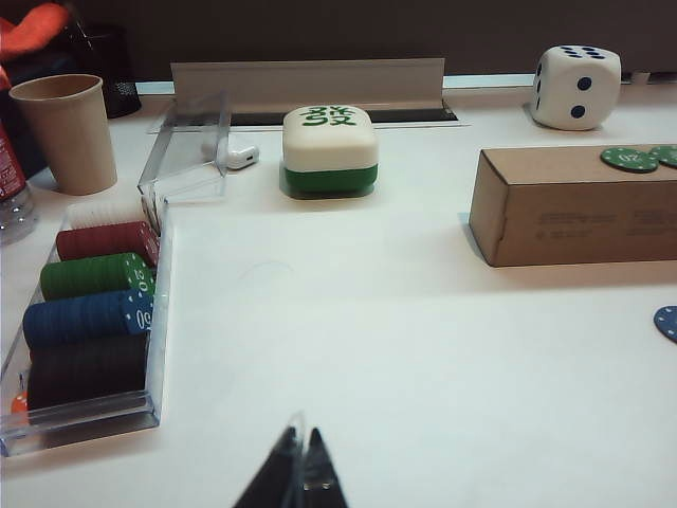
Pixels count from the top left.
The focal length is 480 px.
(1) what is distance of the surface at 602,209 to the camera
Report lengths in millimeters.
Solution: 337 mm
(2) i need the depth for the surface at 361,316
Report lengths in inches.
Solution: 12.4 in
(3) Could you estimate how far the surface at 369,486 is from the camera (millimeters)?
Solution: 221 mm
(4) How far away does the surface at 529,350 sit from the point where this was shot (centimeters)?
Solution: 28.9 cm
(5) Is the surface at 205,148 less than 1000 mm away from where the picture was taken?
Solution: yep
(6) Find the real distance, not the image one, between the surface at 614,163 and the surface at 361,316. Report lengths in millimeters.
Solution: 211 mm
